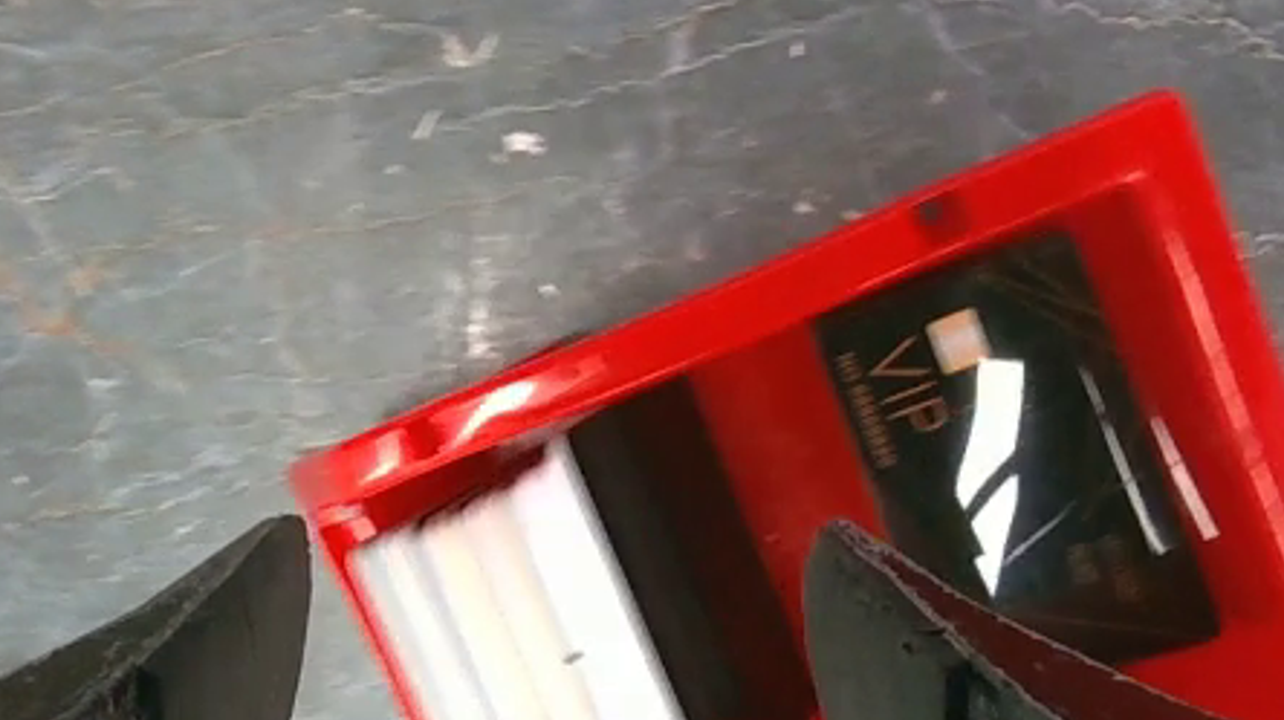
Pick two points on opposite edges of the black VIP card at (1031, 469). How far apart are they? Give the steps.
True span ≈ 5.5 cm
Endpoints: (885, 523), (1151, 425)
Apparent span = sqrt((1151 - 885)^2 + (523 - 425)^2) = 283 px
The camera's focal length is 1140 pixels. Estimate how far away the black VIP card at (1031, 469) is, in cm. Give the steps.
Depth = focal length * true span / apparent span = 1140 * 5.5 / 283 = 22.2 cm
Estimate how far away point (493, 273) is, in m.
0.264
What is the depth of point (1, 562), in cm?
31.4
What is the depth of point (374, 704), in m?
0.294
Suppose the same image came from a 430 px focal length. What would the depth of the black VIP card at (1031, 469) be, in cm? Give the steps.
Depth = focal length * true span / apparent span = 430 * 5.5 / 283 = 8.4 cm
